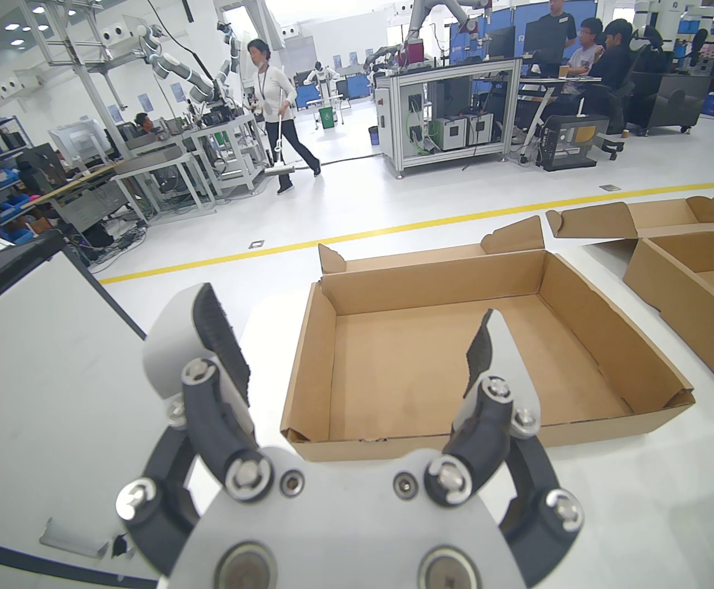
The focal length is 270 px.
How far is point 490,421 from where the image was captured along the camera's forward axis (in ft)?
0.237

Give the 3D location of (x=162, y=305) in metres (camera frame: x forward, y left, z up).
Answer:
(1.886, 1.342, -0.053)

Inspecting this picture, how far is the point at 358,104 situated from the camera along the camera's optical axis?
5493mm

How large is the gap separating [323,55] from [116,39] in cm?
360.8

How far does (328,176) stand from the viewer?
3.285 meters

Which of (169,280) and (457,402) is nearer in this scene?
(457,402)

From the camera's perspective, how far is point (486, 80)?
8.845 feet

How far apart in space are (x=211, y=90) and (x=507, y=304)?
156.98 inches

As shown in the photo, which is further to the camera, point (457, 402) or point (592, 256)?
point (592, 256)

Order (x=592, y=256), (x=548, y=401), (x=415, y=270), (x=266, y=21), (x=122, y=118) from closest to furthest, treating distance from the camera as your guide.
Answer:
(x=548, y=401)
(x=415, y=270)
(x=592, y=256)
(x=122, y=118)
(x=266, y=21)

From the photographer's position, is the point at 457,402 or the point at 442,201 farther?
the point at 442,201

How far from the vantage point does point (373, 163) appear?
10.990 ft

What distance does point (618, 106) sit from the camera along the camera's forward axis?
2093 mm

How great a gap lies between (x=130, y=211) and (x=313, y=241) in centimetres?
332.0

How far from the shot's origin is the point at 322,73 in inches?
203.52

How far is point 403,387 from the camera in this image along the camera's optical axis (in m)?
0.297

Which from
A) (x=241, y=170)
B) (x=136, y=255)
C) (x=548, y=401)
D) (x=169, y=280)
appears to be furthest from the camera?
(x=241, y=170)

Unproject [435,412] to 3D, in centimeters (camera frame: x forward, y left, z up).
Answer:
(27.0, -9.0, -11.7)

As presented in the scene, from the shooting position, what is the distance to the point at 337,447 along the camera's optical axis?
21.3 cm

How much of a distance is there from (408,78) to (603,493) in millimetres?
3107

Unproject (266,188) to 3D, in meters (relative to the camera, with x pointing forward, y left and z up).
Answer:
(3.434, 1.059, 1.423)

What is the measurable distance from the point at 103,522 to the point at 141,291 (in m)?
2.190

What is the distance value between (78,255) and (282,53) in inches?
213.67
